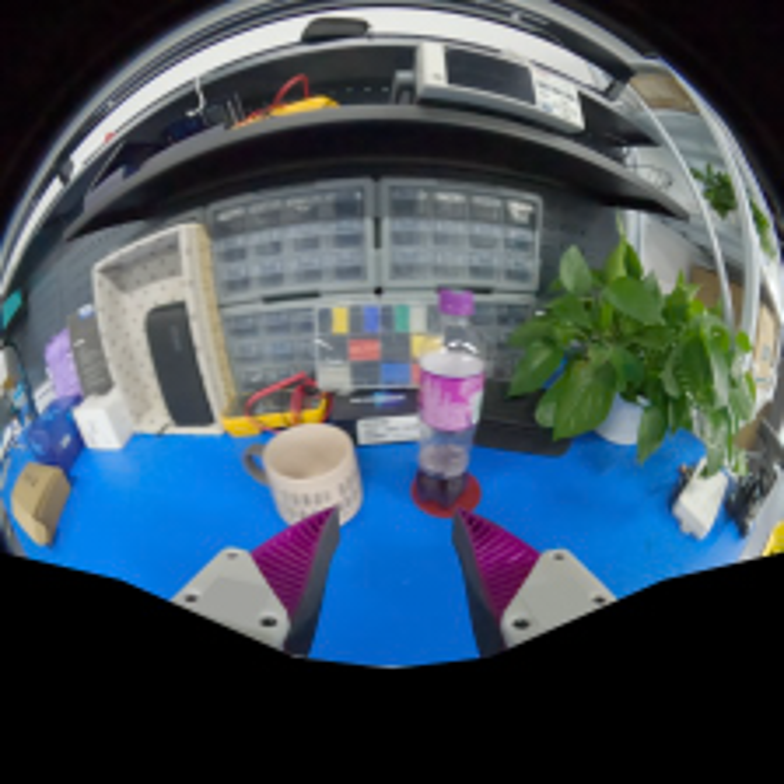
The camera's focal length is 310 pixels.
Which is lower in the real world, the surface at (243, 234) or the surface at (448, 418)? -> the surface at (448, 418)
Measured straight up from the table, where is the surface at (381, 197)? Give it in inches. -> approx. 13.7 inches
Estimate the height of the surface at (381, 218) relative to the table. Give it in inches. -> approx. 12.3 inches
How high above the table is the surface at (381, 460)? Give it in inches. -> approx. 0.0 inches
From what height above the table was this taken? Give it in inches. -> approx. 11.4 inches
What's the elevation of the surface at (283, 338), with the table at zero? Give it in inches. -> approx. 5.0 inches
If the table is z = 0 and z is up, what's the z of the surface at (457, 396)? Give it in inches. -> approx. 6.2 inches
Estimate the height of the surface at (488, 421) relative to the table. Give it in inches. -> approx. 2.1 inches
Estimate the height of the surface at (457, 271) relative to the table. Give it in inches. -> approx. 9.0 inches
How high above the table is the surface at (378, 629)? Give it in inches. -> approx. 0.0 inches
